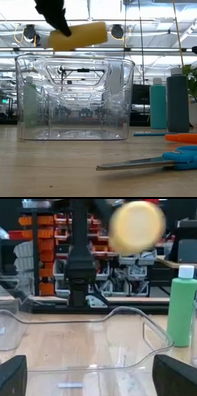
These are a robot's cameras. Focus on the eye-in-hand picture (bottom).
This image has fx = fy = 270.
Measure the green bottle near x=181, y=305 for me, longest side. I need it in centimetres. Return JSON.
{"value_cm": 16.4}

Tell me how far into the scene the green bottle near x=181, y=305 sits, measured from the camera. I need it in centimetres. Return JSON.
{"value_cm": 53.3}

